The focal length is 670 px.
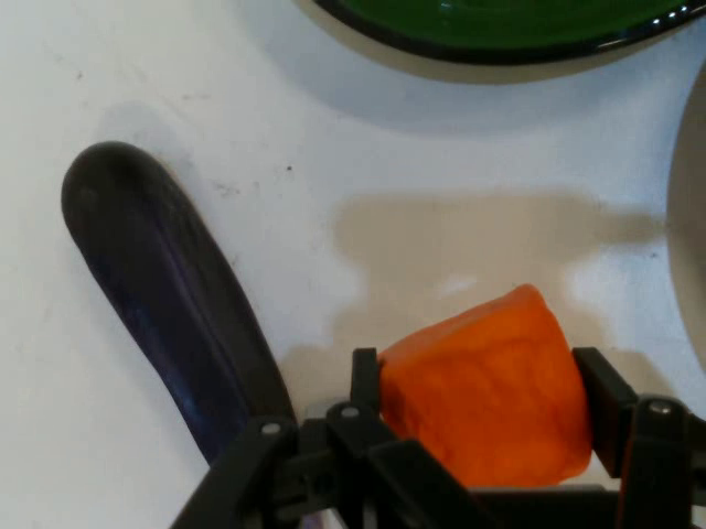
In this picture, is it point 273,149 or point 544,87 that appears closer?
point 544,87

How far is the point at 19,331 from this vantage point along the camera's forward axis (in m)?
0.308

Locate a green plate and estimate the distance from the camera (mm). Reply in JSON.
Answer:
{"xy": [495, 28], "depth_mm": 228}

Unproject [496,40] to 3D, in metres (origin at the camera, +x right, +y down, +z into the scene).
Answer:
(0.046, -0.073, 0.218)

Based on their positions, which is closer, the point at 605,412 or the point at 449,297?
the point at 605,412

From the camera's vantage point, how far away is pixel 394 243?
0.257 m

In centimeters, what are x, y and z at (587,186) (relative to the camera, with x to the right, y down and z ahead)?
(8.3, -2.7, 23.7)

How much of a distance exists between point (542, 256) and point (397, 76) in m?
0.087

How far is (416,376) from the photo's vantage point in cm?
16.7

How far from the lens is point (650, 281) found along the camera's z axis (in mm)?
233

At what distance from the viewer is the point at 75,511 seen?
303mm

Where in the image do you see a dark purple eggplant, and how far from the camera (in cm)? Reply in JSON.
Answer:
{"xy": [166, 299], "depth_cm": 24.3}

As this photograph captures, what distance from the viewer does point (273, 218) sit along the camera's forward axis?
27.1 centimetres

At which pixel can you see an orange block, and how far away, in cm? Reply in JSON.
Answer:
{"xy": [484, 386], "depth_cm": 16.5}

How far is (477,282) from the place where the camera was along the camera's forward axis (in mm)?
249

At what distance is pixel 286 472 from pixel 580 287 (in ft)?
0.494

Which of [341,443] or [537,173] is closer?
[341,443]

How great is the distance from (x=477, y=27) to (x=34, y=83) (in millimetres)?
197

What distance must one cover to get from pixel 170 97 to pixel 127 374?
121 millimetres

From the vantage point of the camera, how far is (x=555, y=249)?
24.1 cm
